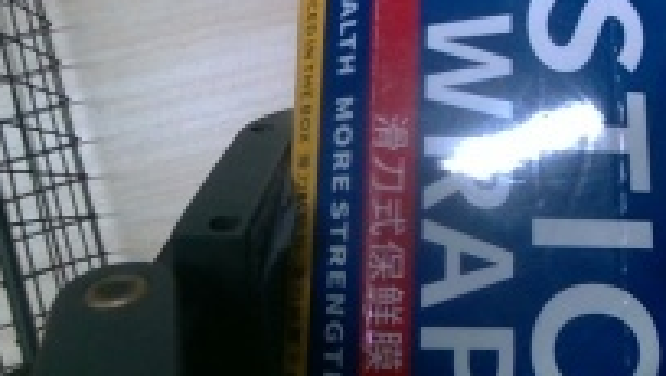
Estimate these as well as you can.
Distance of the long blue cardboard plastic-wrap box at (540, 50) relative to the surface at (501, 233)?
Roughly 2.3 cm in a straight line.
Tell me the distance between the camera and the long blue cardboard plastic-wrap box at (540, 50).
Roughly 8.5 cm.
Find the depth of the surface at (455, 364).
8.0 cm from the camera.
What's the camera's distance to the surface at (168, 122)?
The depth is 24.7 cm.
If you stretched a string from the surface at (412, 227) straight to the surface at (641, 292), how long would it be?
2.8 cm or so.
